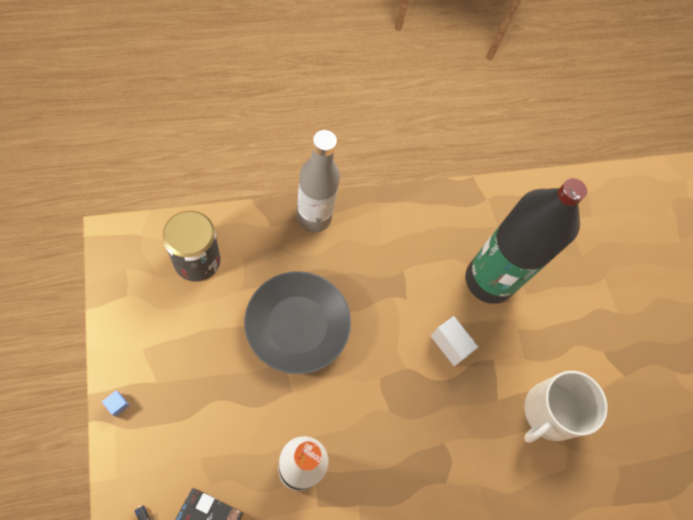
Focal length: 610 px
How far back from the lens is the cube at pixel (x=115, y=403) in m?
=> roughly 0.854 metres
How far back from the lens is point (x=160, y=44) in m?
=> roughly 2.246 metres
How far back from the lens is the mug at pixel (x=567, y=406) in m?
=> roughly 0.946 metres
